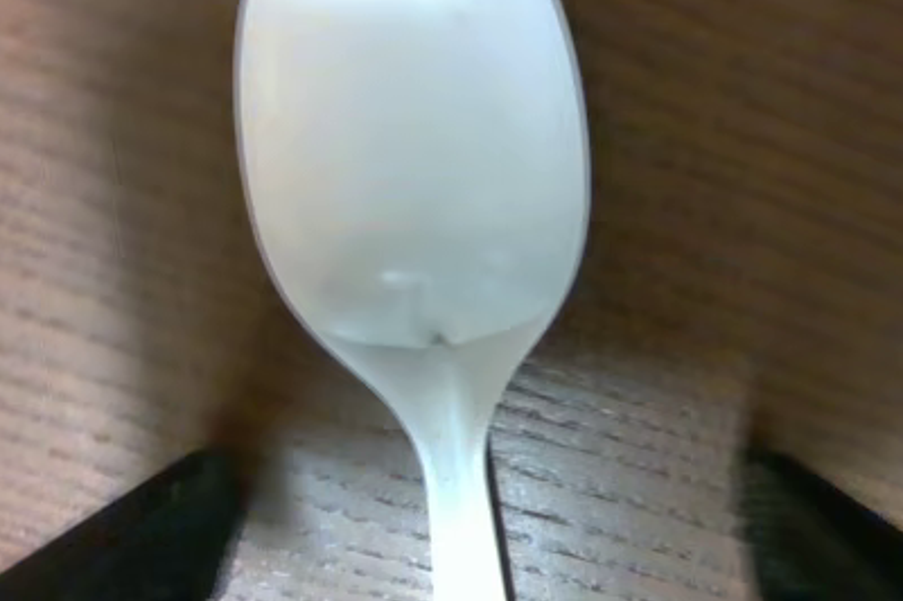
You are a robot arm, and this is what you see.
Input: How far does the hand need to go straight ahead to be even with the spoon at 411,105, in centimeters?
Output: Approximately 0.6cm.
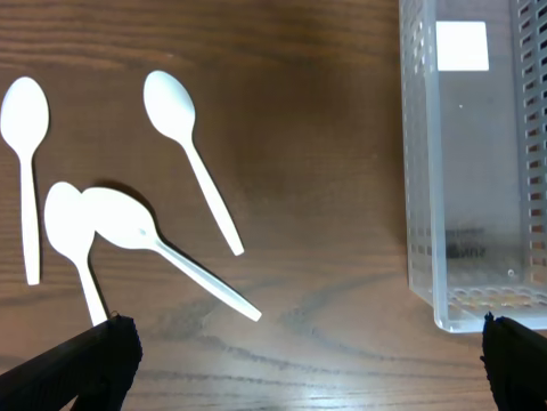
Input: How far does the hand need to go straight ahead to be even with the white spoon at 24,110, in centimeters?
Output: Approximately 23.1cm.
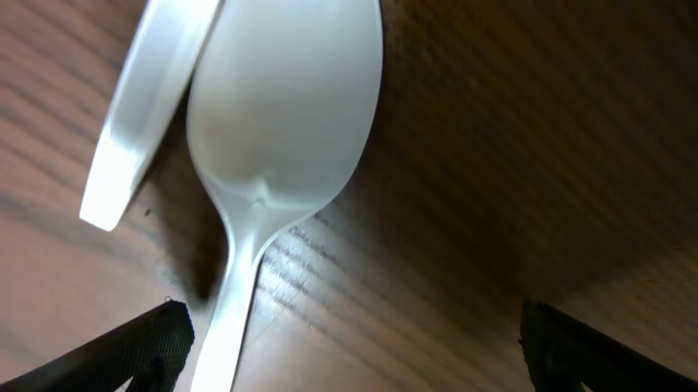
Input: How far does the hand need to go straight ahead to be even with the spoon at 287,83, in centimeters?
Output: Approximately 0.6cm.
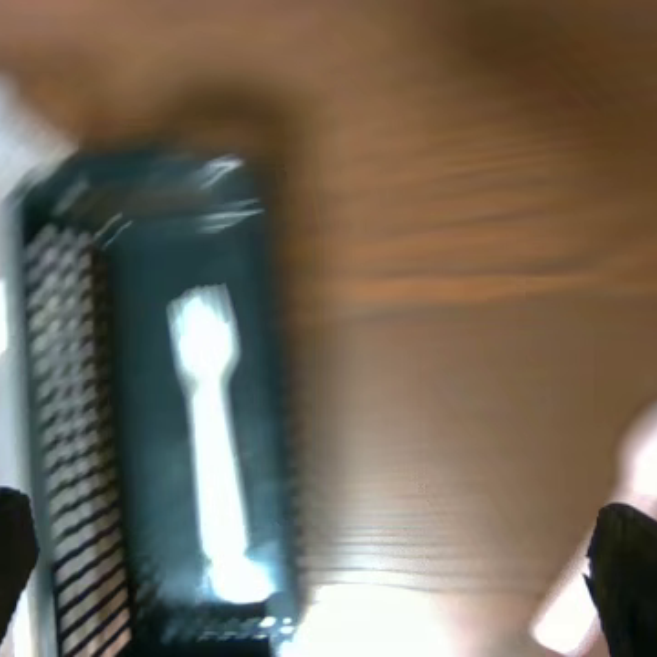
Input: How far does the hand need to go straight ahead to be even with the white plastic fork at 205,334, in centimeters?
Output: Approximately 25.2cm.
